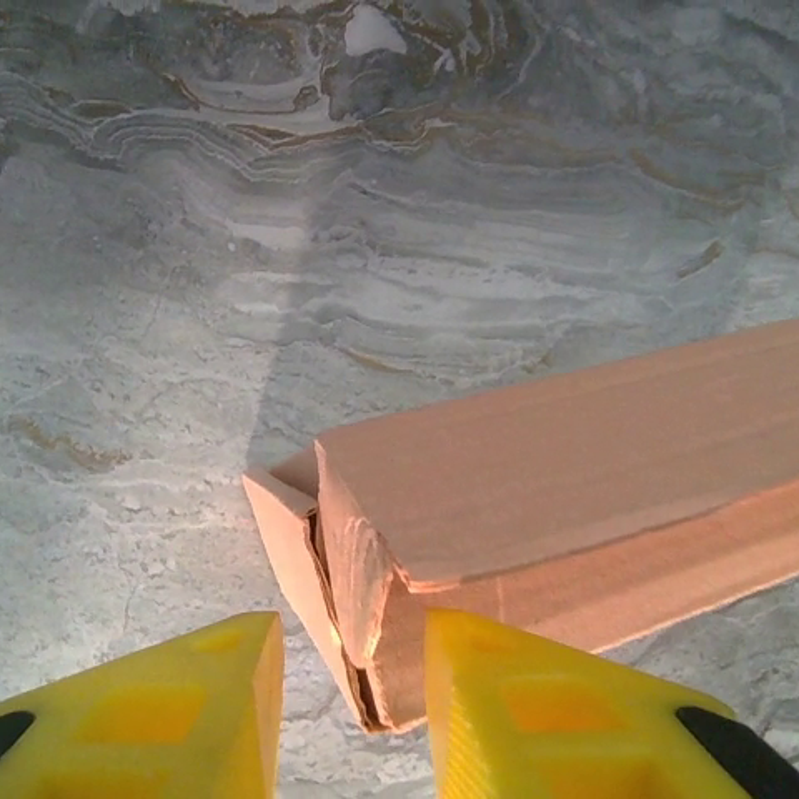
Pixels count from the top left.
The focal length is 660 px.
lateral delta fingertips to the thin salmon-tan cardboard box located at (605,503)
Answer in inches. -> Probably 1.5 inches right.
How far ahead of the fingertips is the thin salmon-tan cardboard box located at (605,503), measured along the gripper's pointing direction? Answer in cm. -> 1.1 centimeters ahead.
